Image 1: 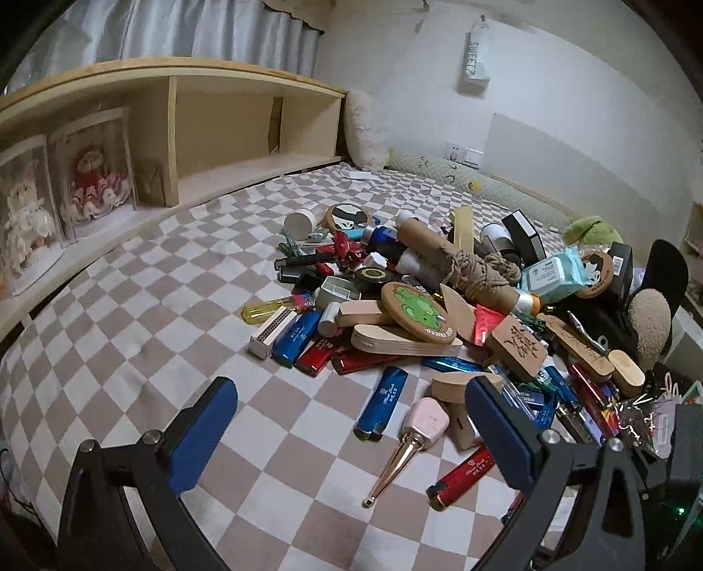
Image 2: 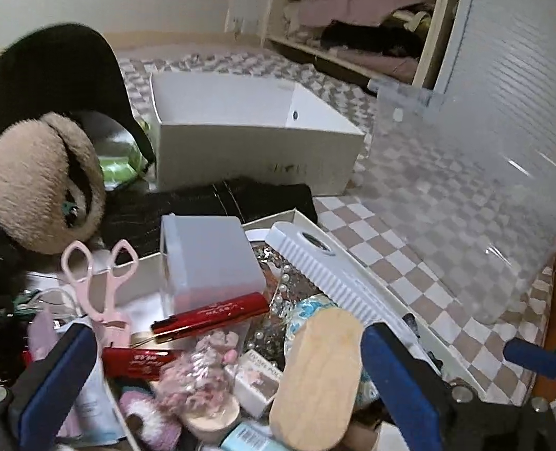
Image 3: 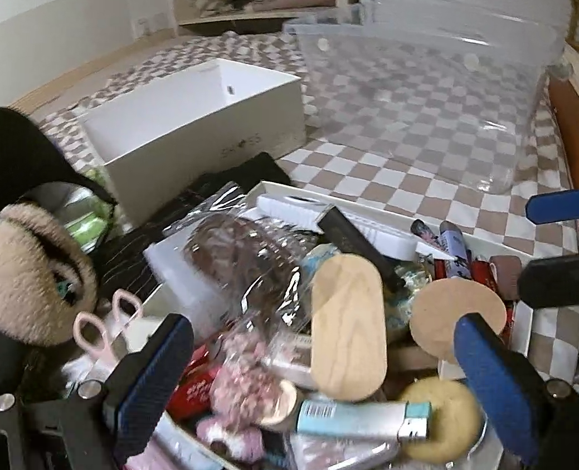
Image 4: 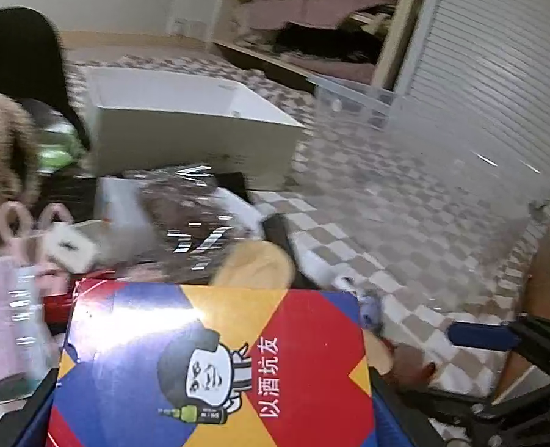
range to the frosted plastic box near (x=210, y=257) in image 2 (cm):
23
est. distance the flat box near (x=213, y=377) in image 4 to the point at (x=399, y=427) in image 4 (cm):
5
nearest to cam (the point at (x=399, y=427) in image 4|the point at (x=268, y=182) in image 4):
point at (x=399, y=427) in image 4
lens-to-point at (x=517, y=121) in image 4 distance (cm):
87
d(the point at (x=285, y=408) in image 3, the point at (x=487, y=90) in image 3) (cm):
36
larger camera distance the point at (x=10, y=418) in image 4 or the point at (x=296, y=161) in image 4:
point at (x=296, y=161) in image 4
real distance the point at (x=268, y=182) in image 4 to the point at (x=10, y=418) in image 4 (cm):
55
